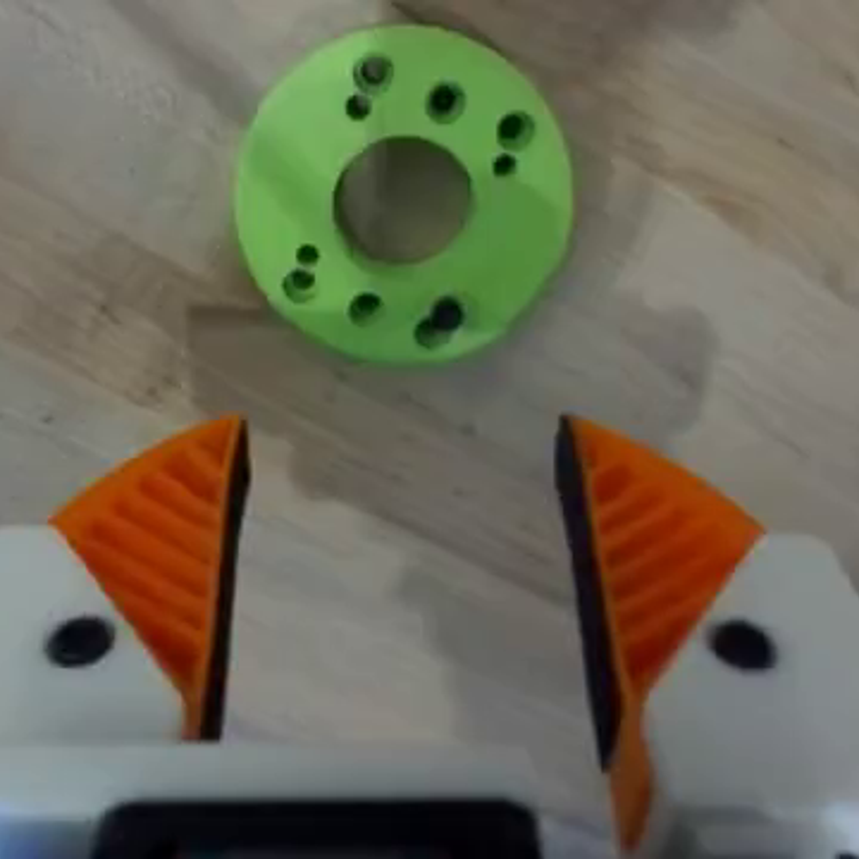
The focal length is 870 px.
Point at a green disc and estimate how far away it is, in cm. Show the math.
Pixel: (404, 82)
Endpoints: (235, 195), (571, 195)
Span in the image = 571 − 235 = 336 px
Actual span ≈ 8.7 cm
Depth = focal length × actual span / span in the image = 870 × 8.7 / 336 = 22.5 cm
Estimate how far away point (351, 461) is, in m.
0.28
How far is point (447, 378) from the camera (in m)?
0.27
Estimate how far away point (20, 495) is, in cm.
28.0
